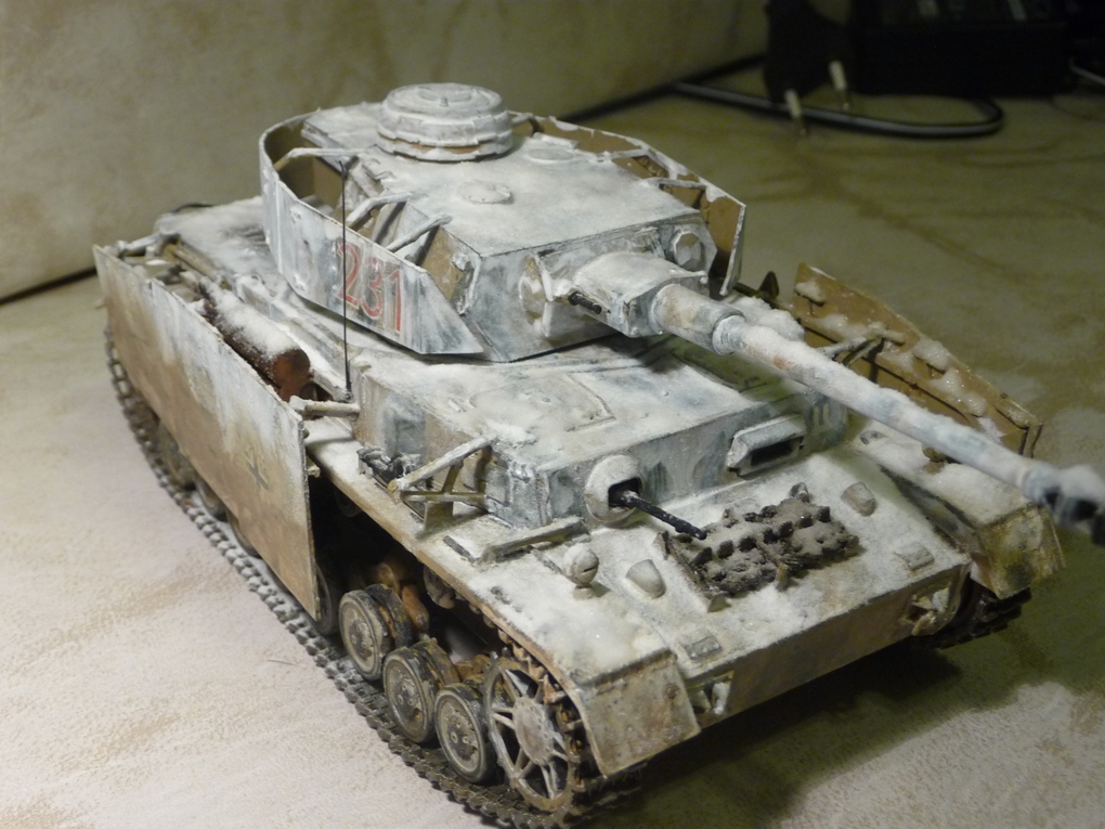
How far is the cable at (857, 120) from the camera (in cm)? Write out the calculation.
Edges: (683, 95), (1004, 116)
True size ≈ 11.6 cm
Apparent size = √((1004 − 683)² + (116 − 95)²) = 322 px
Focal length ≈ 1440 px
Distance from the camera = focal length × true size ÷ apparent size = 1440 × 11.6 ÷ 322 = 51.9 cm
